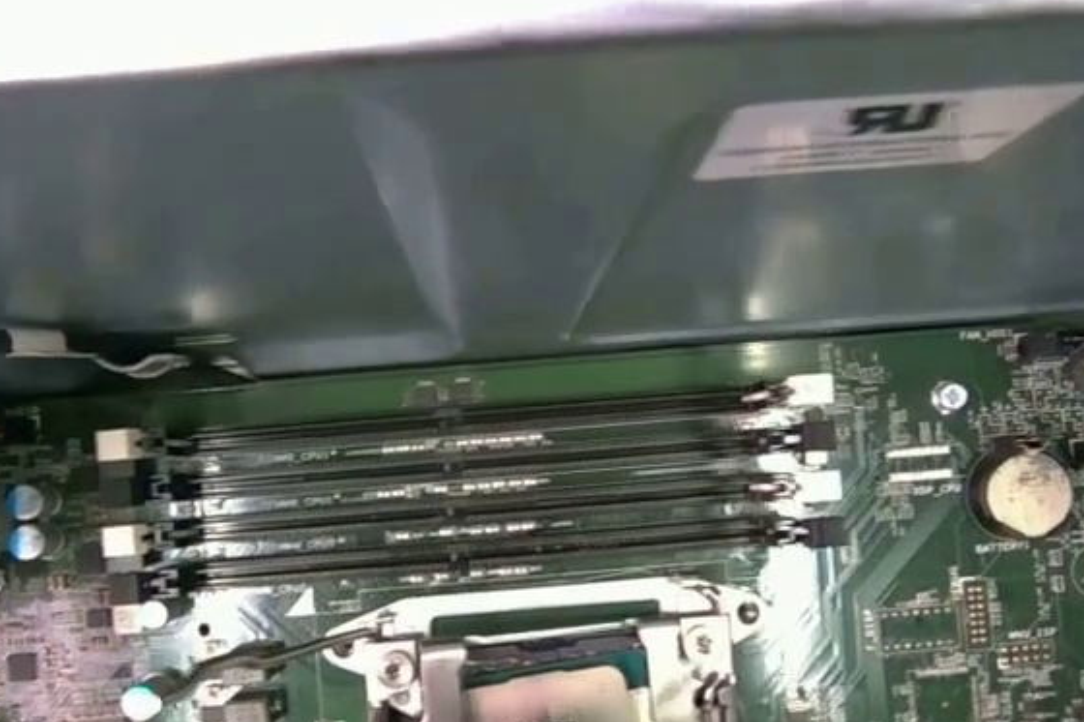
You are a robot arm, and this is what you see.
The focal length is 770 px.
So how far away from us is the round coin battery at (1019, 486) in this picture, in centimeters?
17.5
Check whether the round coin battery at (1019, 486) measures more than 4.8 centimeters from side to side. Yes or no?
no
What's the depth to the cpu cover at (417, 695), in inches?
6.8
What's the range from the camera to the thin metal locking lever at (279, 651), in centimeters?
17.7
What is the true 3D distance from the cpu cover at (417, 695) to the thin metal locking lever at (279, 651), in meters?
0.033
